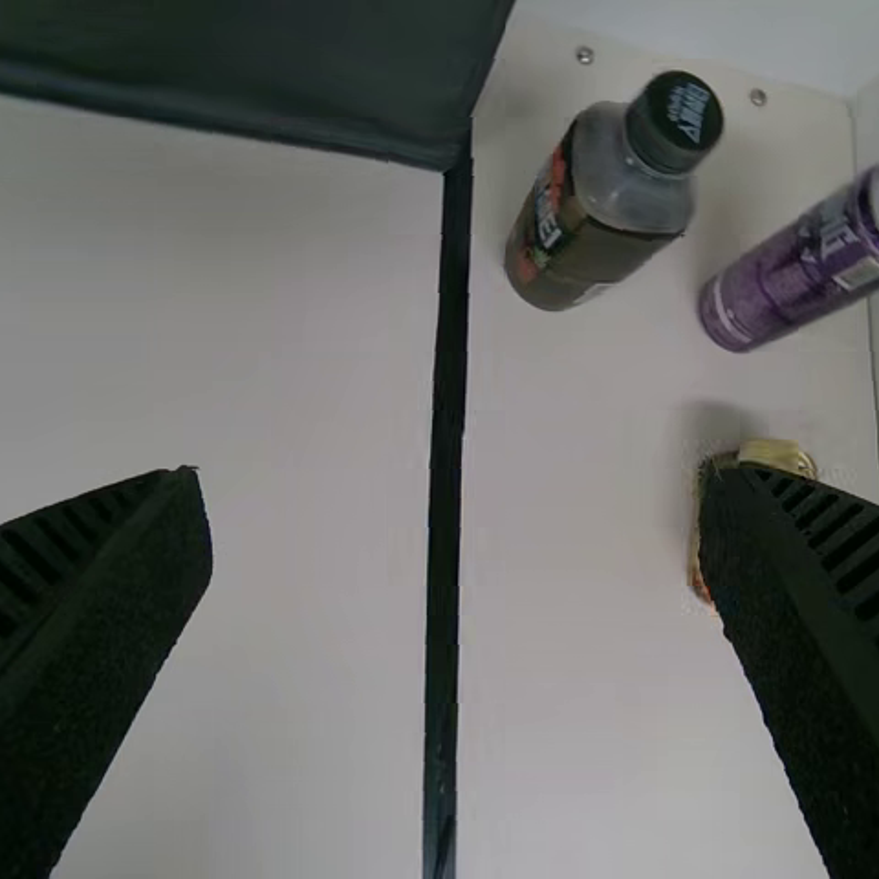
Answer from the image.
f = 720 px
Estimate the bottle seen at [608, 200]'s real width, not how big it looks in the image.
7.4 cm
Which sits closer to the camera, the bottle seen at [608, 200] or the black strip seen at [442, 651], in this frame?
Going with the bottle.
